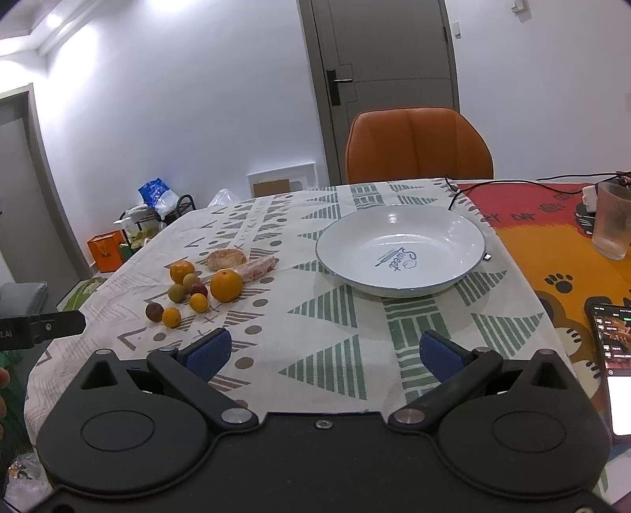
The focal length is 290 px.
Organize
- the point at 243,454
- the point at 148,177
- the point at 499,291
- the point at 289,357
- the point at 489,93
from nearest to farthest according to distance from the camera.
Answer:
the point at 243,454 < the point at 289,357 < the point at 499,291 < the point at 489,93 < the point at 148,177

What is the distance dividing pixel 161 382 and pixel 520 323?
0.953 feet

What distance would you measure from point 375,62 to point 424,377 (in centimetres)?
177.4

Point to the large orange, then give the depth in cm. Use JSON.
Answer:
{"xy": [225, 285], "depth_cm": 34.2}

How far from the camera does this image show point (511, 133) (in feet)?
3.355

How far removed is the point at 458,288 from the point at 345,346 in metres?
0.144

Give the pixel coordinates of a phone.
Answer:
(613,356)

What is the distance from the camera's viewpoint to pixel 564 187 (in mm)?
519

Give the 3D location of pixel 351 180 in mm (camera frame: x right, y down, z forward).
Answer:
(78, -224, 805)

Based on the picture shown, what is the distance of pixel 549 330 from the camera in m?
0.212

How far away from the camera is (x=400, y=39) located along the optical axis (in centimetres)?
134.4

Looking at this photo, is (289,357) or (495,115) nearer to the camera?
(289,357)

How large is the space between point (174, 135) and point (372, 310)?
6.625 feet

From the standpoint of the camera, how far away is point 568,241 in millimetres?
344

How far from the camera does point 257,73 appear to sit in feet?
4.949

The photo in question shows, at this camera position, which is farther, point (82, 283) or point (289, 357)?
point (82, 283)

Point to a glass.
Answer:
(613,220)

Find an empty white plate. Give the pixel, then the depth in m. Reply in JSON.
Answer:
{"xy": [400, 248], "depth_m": 0.383}

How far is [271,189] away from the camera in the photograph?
73.15 inches

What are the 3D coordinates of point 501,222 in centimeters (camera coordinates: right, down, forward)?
(29.5, -6.4, 42.4)

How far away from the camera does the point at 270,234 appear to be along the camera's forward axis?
1.581 ft
